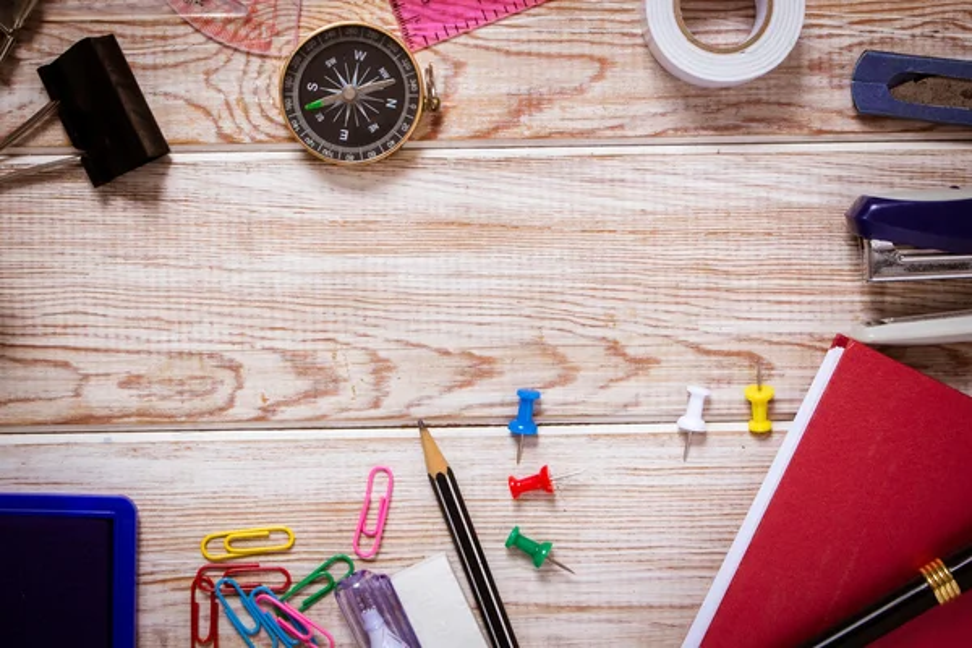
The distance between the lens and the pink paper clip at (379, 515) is 44.1 centimeters.
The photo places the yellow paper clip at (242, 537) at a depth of 44.0 centimeters.
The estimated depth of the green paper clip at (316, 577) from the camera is 44.1 centimeters.
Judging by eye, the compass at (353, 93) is 42.8 centimeters from the camera.
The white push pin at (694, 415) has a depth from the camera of 43.9 centimeters.
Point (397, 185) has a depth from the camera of 44.1 centimeters.
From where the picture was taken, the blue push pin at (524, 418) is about 43.7 centimeters away.
